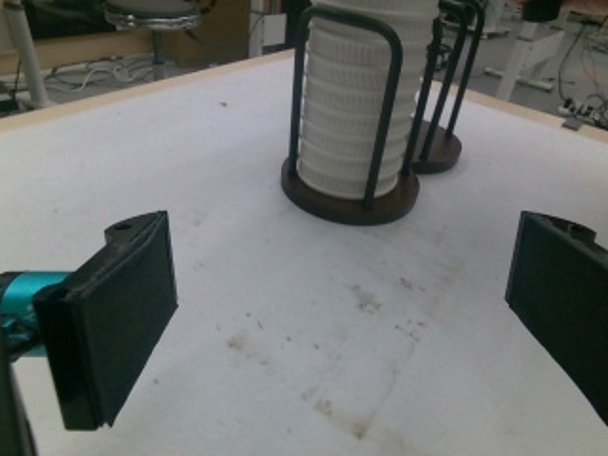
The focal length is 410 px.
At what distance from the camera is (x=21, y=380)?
0.570ft

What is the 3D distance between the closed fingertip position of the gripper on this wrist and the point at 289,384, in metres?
0.097

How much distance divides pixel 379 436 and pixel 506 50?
14.035 feet

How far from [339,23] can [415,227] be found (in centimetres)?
14.3

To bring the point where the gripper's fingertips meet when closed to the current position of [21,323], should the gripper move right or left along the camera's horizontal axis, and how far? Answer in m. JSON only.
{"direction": "left", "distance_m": 0.053}

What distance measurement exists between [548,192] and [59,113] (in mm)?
451

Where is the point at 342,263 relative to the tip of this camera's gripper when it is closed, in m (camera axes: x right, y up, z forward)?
(0.014, -0.014, 0.142)

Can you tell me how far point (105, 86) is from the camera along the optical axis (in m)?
2.146

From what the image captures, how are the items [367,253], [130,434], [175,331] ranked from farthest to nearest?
[367,253]
[175,331]
[130,434]

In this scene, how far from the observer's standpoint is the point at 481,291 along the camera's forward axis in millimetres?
247

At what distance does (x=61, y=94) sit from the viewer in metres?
2.018

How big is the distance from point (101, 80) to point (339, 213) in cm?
236.1

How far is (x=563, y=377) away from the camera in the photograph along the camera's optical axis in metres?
0.203

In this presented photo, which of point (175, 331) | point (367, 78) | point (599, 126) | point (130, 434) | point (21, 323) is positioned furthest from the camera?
point (599, 126)

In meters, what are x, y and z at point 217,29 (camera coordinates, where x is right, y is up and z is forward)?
(-0.527, 1.211, 2.505)

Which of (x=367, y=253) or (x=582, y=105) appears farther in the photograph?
(x=582, y=105)

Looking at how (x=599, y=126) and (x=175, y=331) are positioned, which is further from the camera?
(x=599, y=126)

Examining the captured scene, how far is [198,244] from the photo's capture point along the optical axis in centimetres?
25.6

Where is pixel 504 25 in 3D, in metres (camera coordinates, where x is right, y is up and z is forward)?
(1.944, 1.962, 3.965)

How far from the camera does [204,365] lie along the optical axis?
18.9cm

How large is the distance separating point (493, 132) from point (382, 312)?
325 millimetres

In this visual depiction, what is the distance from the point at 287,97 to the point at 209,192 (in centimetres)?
21.9

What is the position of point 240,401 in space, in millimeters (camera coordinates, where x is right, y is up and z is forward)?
(-27, -75, 177)

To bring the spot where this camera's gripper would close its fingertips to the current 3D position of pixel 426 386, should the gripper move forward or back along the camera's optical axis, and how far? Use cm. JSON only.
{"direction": "forward", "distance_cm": 7.8}

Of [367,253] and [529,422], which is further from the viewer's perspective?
[367,253]

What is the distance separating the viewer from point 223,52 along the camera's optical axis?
259.9 centimetres

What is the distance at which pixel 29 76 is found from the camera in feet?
5.413
